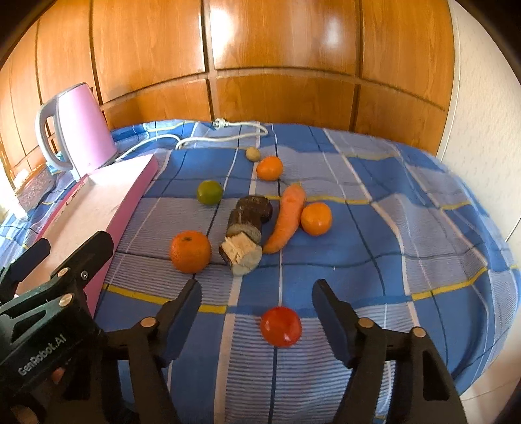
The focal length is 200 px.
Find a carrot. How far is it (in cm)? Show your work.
Position in the image: (293, 196)
Edge pixels: (277, 217), (298, 225)
Size in pixels = √((298 - 277)² + (225 - 217)²) = 22 px
Actual size ≈ 2.4 cm
Distance from the camera = focal length × actual size / size in pixels = 200 × 2.4 / 22 = 21.8 cm
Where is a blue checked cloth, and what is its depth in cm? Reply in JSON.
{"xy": [411, 249], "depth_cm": 18.0}
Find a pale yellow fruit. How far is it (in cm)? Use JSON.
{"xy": [252, 152], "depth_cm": 33.4}
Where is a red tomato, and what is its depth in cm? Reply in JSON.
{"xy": [281, 327], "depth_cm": 12.2}
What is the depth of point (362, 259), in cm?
17.7
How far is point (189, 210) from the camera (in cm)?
24.8
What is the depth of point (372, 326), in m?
0.066
